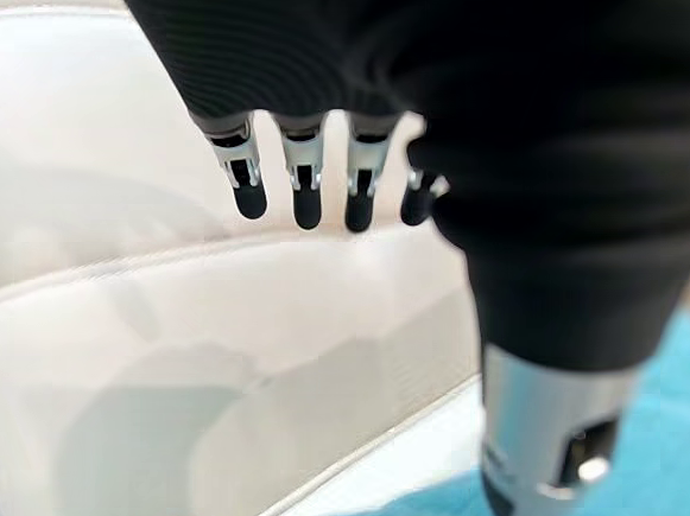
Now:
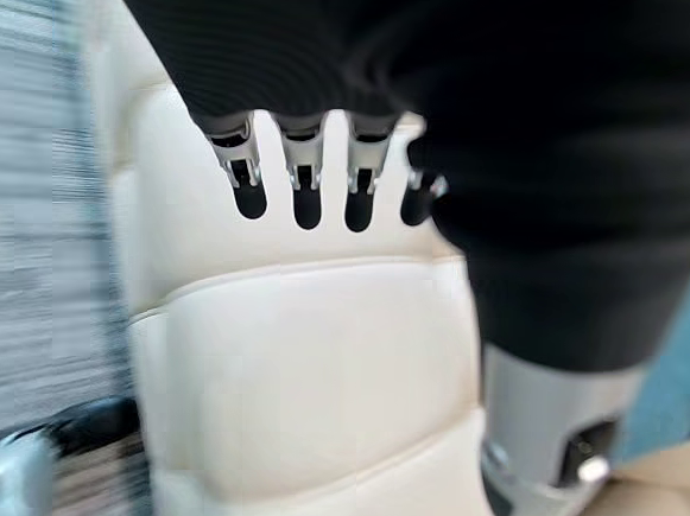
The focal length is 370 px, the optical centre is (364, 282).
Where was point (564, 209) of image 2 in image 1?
on the gripper
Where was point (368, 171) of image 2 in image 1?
on the gripper
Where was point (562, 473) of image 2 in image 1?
on the gripper
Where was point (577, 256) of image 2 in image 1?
on the gripper
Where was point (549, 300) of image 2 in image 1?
on the gripper
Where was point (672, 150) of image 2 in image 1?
on the gripper
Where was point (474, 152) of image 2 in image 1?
on the gripper
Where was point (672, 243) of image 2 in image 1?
on the gripper
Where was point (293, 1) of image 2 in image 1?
on the gripper
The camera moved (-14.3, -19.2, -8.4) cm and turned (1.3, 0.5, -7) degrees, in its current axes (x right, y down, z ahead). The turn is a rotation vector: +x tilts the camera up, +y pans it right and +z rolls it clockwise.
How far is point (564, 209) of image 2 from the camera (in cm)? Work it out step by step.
In image 1: it moves with the camera, so can't triangulate
Estimated depth: about 5.1 cm
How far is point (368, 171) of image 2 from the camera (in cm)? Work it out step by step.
In image 1: it moves with the camera, so can't triangulate
Estimated depth: about 14.4 cm
